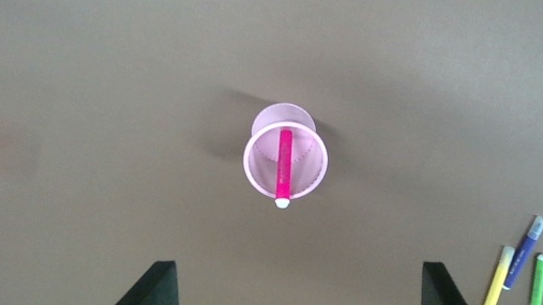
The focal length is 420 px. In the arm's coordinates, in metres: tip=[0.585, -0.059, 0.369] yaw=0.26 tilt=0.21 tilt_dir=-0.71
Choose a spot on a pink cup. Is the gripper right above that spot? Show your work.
Pink cup: pixel (308, 159)
Where the gripper would land: (282, 110)
Offset right in the picture ≈ 0.031 m
Offset up in the picture ≈ -0.068 m
Picture right, in the arm's axes = (cos(yaw), sin(yaw)) = (cos(0.26), sin(0.26)) = (0.966, 0.257)
Picture up, in the arm's axes = (-sin(yaw), cos(yaw)) = (-0.257, 0.966)
Move = offset right × picture right + offset up × picture up = 0.031 × (0.966, 0.257) + (-0.068) × (-0.257, 0.966) = (0.047, -0.058) m
Target = tip + move = (0.585, -0.059) + (0.047, -0.058) = (0.632, -0.117) m
Distance to move = √(0.047² + (-0.058)²) = 0.075 m
Lined up (within 0.02 m)? 0.075 ≥ 0.02, so no
